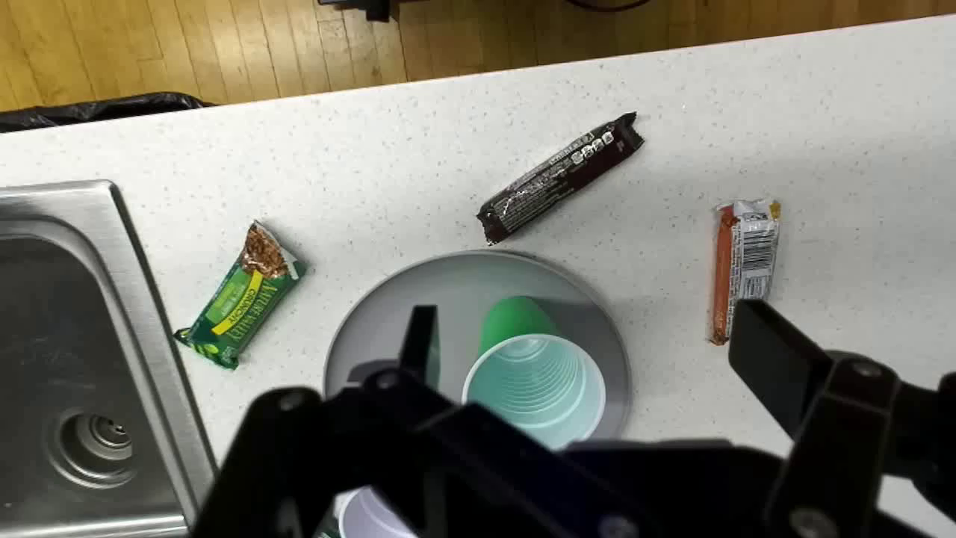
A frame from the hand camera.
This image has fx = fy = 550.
Input: If this image were a map with north pointing down, which of the green granola bar seen at (243, 299) or the dark brown bar seen at (560, 179) would lie further north?
Output: The green granola bar.
Input: Would cropping away the left half of this picture keep the green granola bar seen at (243, 299) in view?
Output: No.
Input: In the camera's view, should the gripper head left or right to get from the green granola bar seen at (243, 299) to the green cup?
Output: Right.
Input: Would shifting the orange-and-silver bar seen at (724, 277) to the left, in the camera's view, reduce its clearance from the dark brown bar seen at (560, 179)?
Output: Yes.
